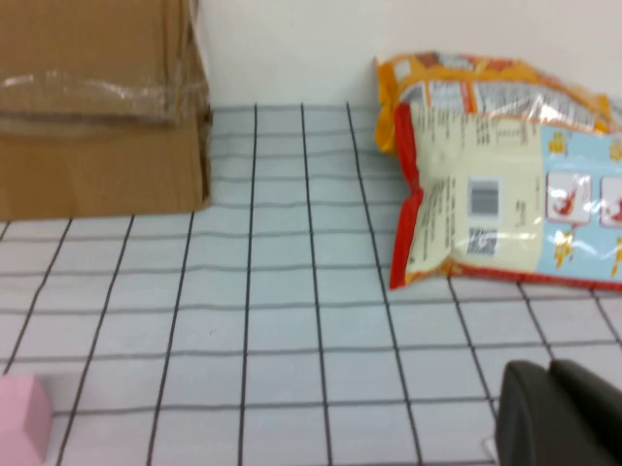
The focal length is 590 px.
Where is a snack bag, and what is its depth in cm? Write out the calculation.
Position in the image: (515, 199)
Opposite edges: (505, 279), (507, 118)
Apparent size = sqrt((507 - 505)**2 + (279 - 118)**2) = 161 px
Actual size ~ 11.7 cm
Depth = focal length * actual size / apparent size = 590 * 11.7 / 161 = 42.9 cm
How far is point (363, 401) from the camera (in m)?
0.358
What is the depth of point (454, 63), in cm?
54.2
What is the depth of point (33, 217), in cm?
47.5
